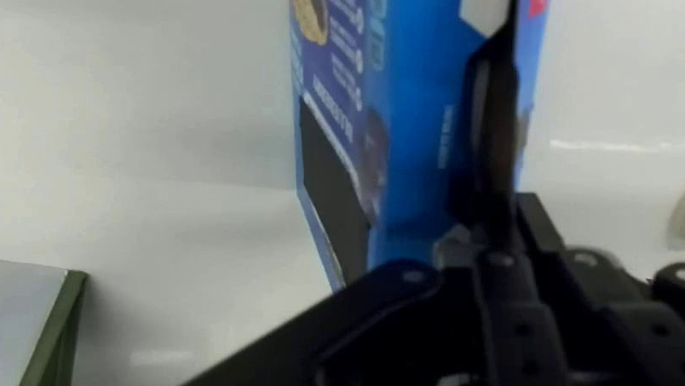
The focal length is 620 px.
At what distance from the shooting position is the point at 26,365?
0.287 metres

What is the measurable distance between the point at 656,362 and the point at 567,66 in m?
0.243

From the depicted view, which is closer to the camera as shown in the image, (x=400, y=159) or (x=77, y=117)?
(x=400, y=159)

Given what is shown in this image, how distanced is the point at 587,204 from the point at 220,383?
301 millimetres

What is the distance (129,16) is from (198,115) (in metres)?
0.052

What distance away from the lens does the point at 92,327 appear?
0.354 meters

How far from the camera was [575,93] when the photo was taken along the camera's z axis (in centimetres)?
31.2

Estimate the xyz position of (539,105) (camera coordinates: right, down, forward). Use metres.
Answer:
(0.102, -0.045, 0.313)

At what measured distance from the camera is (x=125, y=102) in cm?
29.1

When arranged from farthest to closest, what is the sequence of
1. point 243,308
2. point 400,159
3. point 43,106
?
point 243,308
point 43,106
point 400,159

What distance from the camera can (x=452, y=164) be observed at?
0.151 m

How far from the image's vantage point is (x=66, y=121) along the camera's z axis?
29.3cm

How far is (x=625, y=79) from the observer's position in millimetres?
311

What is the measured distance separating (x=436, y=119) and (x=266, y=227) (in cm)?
20.2

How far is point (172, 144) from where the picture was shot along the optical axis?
30.4 centimetres

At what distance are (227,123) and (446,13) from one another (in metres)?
0.188

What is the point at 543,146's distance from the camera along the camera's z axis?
1.069 feet

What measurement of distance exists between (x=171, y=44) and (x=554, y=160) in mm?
203

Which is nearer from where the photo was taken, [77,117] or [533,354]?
[533,354]

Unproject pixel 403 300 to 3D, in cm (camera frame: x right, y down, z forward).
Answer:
(1.1, 1.9, 11.4)

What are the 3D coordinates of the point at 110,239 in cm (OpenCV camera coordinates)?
(-11.6, 2.3, 32.7)

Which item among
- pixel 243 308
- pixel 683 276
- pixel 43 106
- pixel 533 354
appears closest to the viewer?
pixel 533 354
